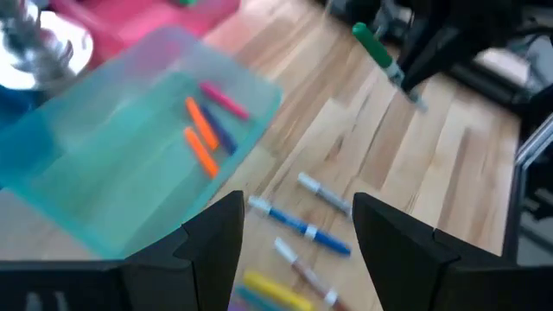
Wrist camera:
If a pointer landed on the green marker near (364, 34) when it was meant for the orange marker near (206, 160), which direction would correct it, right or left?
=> left
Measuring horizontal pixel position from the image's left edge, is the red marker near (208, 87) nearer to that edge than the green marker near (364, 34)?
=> yes
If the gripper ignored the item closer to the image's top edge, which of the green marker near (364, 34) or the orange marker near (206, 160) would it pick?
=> the orange marker
